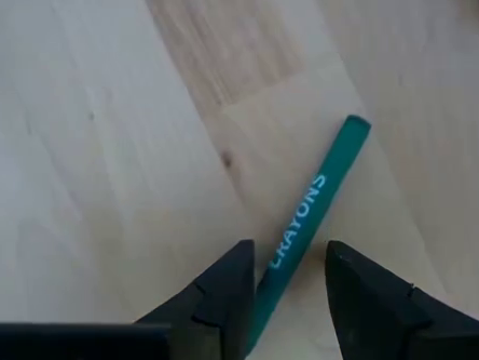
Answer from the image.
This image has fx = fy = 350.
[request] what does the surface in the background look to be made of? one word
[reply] Wood
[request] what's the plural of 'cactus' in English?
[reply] The plural of 'cactus' is 'cacti', though 'cactuses' is also accepted.
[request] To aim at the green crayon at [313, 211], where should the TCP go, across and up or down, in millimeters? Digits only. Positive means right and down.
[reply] (6, -15)
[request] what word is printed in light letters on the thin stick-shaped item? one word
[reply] Crayons
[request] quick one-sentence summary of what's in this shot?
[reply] A green crayon lies on a light wooden surface between two black gripper fingers.
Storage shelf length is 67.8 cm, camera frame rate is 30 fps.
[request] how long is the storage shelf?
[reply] The storage shelf is 67.8 cm long.
